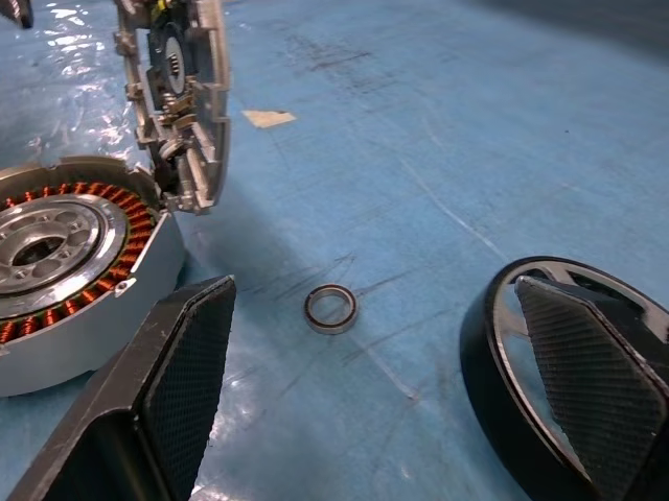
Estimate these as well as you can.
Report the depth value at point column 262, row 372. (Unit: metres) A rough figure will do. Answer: 0.14 metres
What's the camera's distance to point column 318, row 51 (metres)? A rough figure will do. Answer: 0.35 metres
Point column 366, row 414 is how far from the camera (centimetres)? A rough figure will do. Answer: 13 centimetres
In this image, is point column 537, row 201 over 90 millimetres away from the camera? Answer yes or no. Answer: yes
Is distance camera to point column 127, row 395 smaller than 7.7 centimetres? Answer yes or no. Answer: yes
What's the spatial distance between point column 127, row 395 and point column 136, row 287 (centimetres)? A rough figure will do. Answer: 8 centimetres
